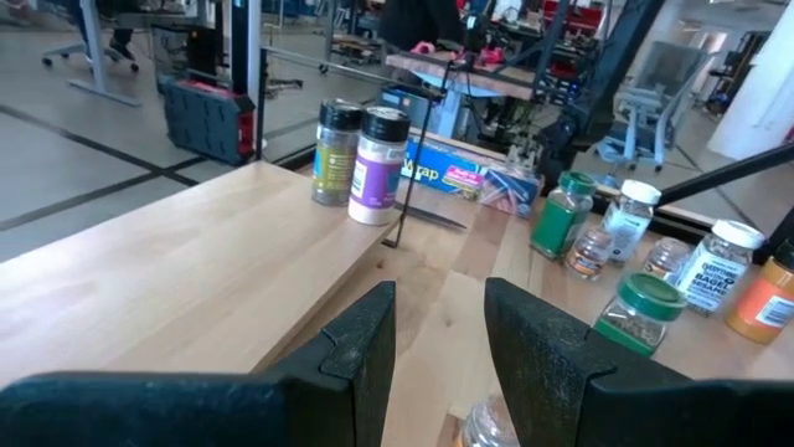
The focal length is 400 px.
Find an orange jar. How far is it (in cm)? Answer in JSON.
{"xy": [762, 314], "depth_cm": 43.0}
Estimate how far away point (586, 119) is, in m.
0.621
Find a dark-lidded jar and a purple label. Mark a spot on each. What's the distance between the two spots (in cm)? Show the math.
Dark-lidded jar: pixel (568, 200), depth ≈ 47.7 cm
Purple label: pixel (376, 175), depth ≈ 38.9 cm
Offset across the image ≈ 22.4 cm
Depth offset = 47.7 − 38.9 = 8.8 cm
Straight-line distance = √(offset across the image² + depth offset²) = √(22.4² + 8.8²) = 24.1 cm
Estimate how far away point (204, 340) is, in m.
0.248
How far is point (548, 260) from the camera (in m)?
0.511
